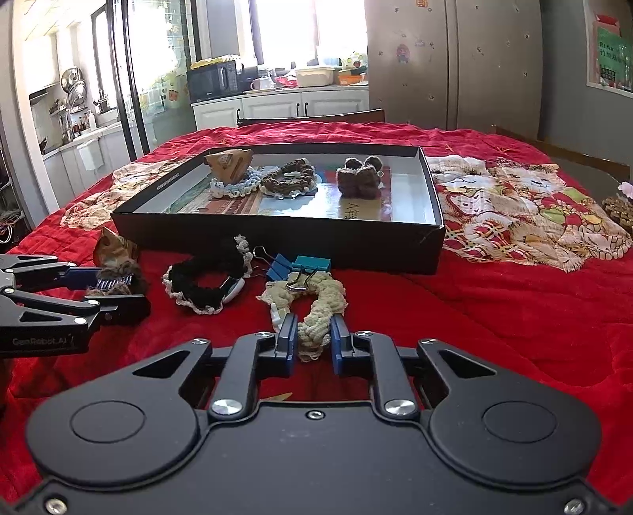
the surface at 158,105/the surface at 537,187 farther from lens = The surface at 158,105.
viewer distance to the surface at 551,113 = 100 centimeters.
the surface at 423,103 depth value = 124 centimeters.
measured distance the surface at 551,113 to the surface at 97,172 = 375 centimeters.
